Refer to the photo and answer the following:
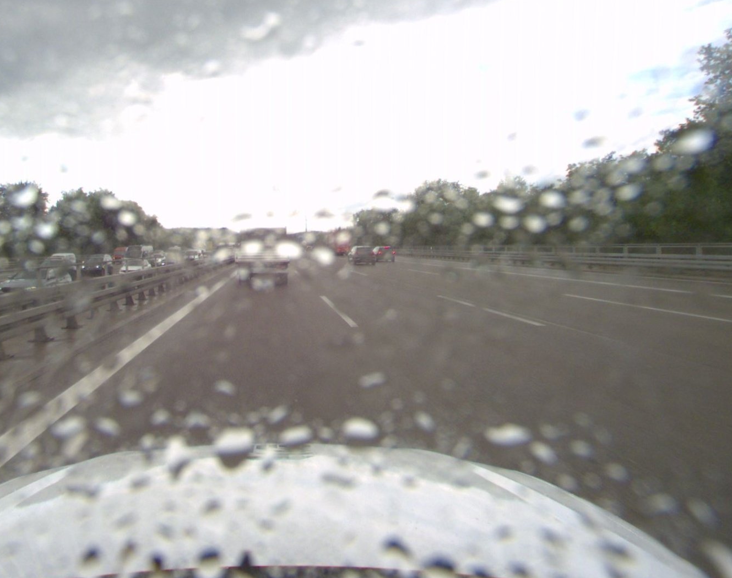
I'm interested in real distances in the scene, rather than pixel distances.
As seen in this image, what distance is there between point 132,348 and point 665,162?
3722 cm

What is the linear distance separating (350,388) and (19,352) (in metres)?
4.72

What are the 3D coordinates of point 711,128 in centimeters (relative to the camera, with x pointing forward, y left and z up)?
(3286, -1827, 880)

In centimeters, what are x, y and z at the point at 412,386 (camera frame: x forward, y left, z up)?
(613, -44, -102)

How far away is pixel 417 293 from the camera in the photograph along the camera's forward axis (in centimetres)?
1768

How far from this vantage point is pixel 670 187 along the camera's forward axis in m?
32.3

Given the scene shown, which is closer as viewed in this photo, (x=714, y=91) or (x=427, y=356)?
(x=427, y=356)

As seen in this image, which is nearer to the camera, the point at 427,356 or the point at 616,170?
the point at 427,356

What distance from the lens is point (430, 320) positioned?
37.7ft

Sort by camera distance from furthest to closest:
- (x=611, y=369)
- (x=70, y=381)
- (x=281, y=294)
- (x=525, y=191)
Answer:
1. (x=525, y=191)
2. (x=281, y=294)
3. (x=611, y=369)
4. (x=70, y=381)

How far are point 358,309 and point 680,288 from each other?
12220 mm

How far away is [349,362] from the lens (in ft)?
23.3

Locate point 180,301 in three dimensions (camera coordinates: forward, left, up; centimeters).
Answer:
(1439, 527, -39)

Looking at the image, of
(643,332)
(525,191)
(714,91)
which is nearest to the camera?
(643,332)

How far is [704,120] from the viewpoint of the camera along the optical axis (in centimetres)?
3486

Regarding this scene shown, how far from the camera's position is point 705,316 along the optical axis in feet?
41.3

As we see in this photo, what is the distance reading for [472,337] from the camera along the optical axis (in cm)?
942

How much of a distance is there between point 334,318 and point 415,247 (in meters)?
63.0

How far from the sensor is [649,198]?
32.7m

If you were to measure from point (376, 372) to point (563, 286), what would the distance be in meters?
15.6

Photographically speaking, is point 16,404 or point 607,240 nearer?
point 16,404

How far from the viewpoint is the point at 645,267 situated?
112 feet

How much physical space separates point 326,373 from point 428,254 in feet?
188
